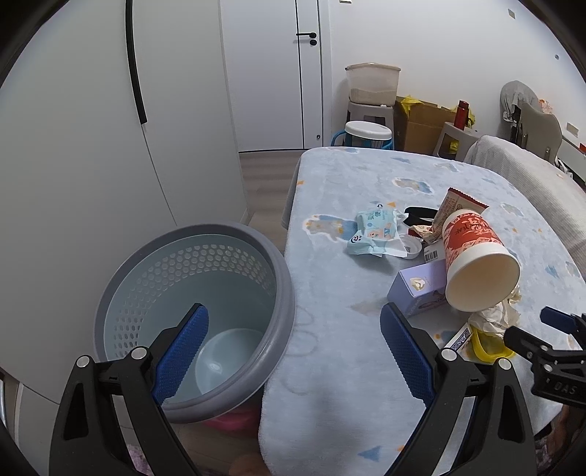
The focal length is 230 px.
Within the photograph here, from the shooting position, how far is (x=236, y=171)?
0.911 m

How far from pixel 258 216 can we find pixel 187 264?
2.668 feet

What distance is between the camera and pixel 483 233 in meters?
0.138

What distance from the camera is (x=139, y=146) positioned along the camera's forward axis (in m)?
0.352

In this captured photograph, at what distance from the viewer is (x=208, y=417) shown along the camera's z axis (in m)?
0.135

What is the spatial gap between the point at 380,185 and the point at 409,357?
387 mm

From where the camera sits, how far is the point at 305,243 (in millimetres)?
291

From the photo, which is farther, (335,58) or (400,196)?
(335,58)

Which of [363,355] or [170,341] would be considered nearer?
[170,341]

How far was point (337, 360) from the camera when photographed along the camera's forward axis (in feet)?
0.592

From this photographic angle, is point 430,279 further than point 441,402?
Yes

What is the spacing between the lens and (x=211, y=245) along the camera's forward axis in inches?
12.85

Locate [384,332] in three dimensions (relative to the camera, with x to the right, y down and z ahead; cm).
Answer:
(4.7, 4.3, 10.6)

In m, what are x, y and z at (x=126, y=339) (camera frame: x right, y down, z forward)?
(-0.239, 0.128, 0.238)

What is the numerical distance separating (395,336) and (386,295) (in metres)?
0.142

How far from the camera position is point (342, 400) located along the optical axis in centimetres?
15.3

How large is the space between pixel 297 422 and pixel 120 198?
17.69 inches

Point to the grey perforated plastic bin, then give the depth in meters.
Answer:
(234, 234), 0.297 meters
